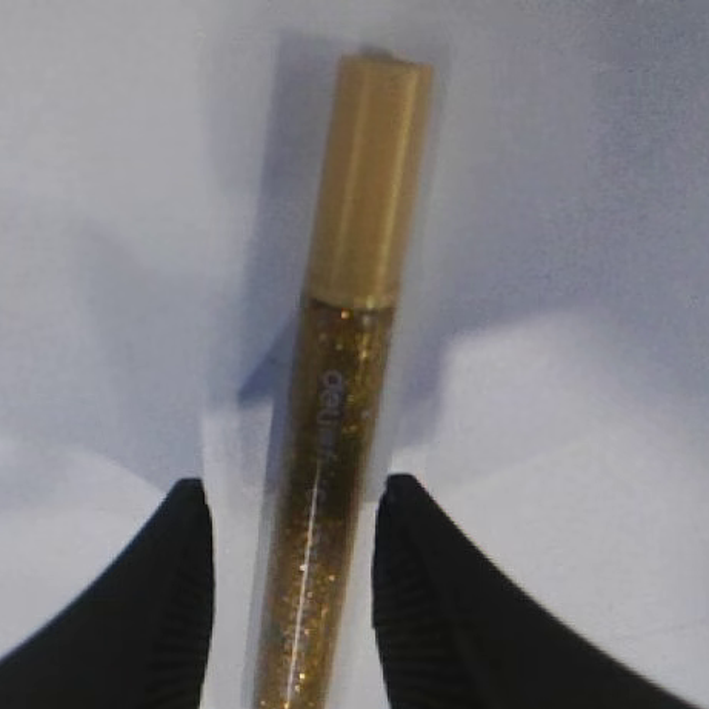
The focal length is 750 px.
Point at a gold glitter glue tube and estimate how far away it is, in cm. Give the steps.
Position in the image: (332, 460)
Opposite edges: (290, 391), (378, 404)
Span in the image = sqrt((378 - 290)**2 + (404 - 391)**2) = 89 px
Actual span ~ 1.4 cm
Depth = focal length * actual span / span in the image = 750 * 1.4 / 89 = 11.8 cm
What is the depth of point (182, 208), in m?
0.114
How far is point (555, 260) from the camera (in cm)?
11.4
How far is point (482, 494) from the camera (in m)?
0.133
